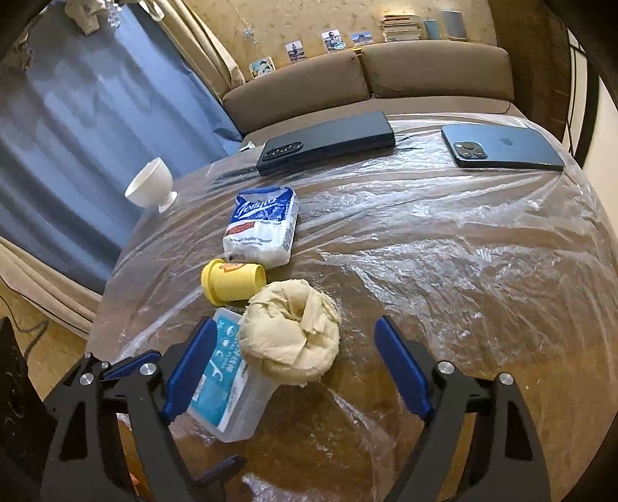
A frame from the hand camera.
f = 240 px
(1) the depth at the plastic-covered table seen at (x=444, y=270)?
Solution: Roughly 12.6 cm
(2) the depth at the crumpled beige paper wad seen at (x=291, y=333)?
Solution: Roughly 10.5 cm
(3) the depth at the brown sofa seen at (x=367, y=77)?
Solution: Roughly 100.9 cm
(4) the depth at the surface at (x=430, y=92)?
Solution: Roughly 90.8 cm
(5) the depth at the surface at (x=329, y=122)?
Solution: Roughly 24.0 cm
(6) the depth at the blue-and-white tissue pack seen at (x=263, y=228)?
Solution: Roughly 17.3 cm
